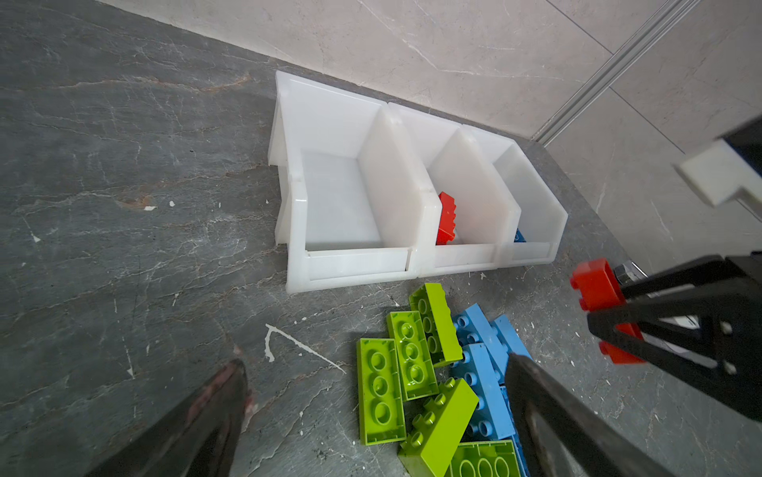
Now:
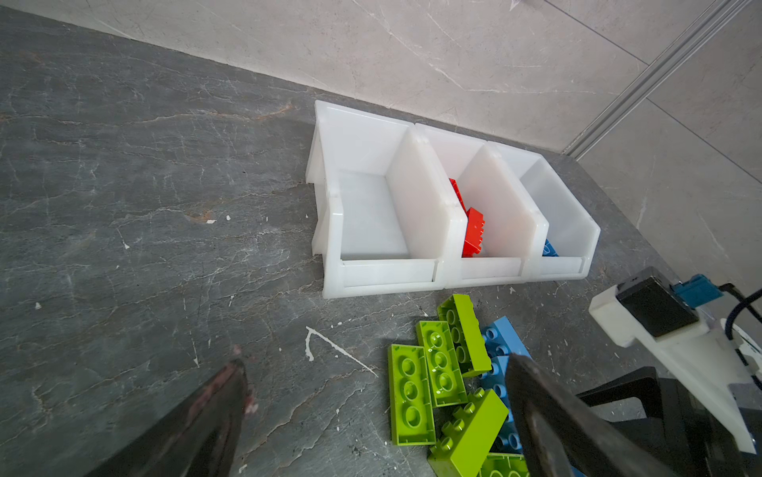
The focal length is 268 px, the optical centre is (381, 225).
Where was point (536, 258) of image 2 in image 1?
[508, 244]
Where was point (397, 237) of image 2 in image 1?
[368, 225]
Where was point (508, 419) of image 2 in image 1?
[481, 407]
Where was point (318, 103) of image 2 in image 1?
[279, 74]
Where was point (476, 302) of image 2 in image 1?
[447, 289]
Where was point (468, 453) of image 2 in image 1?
[439, 446]
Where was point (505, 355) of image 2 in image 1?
[476, 343]
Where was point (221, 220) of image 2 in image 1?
[163, 206]
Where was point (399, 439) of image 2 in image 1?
[367, 438]
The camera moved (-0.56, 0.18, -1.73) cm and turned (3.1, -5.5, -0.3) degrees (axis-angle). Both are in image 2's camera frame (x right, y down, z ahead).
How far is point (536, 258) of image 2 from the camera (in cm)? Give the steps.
Same point in image 1: (508, 244)
Lens distortion: small
Without the rotation = (508, 244) rotated by (-3.1, 5.5, 0.3) degrees = (542, 261)
Disparity in x = 542 - 536 = 6 px, too small to triangulate
Depth by eye ≈ 30.9 cm
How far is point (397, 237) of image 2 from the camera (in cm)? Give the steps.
Same point in image 1: (368, 225)
Lens distortion: small
Without the rotation = (368, 225) rotated by (-3.1, 5.5, 0.3) degrees = (394, 240)
Disparity in x = 394 - 397 = -3 px, too small to triangulate
Depth by eye ≈ 31.5 cm
